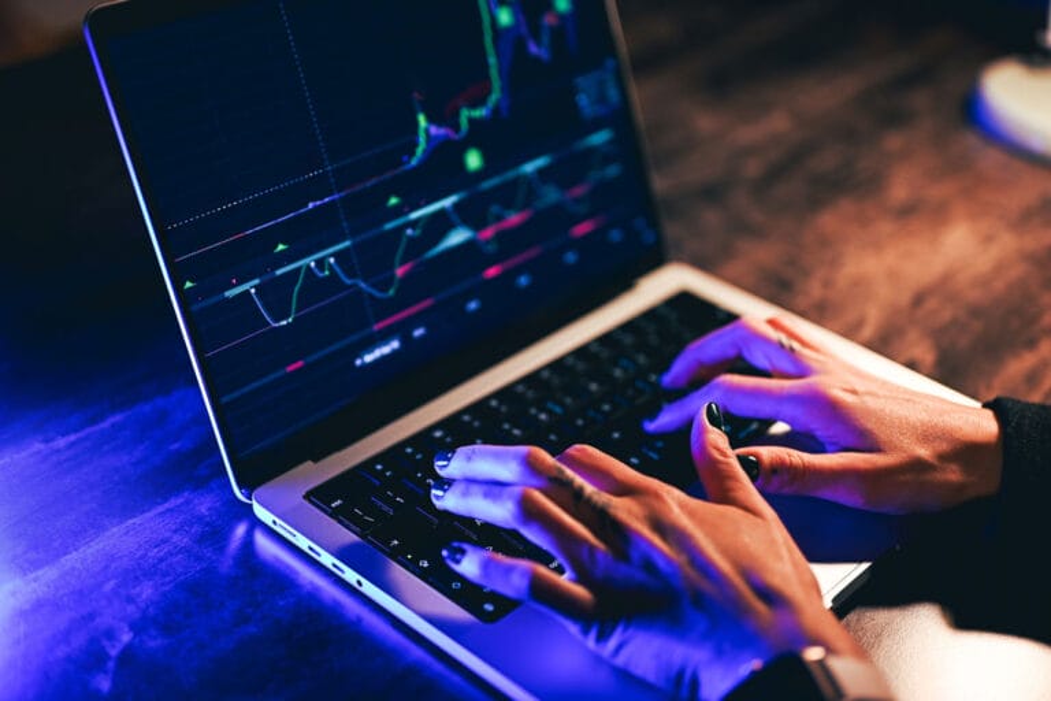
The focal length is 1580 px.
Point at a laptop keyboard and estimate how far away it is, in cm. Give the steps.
Pixel: (543, 421)
Opposite edges: (367, 540), (732, 318)
Span in pixels = sqrt((732 - 367)^2 + (540 - 318)^2) = 427 px
True span: about 22.0 cm
Depth = focal length * true span / span in pixels = 1580 * 22.0 / 427 = 81.4 cm
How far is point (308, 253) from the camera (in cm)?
79.9
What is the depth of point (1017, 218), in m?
1.04
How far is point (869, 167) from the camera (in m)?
1.12
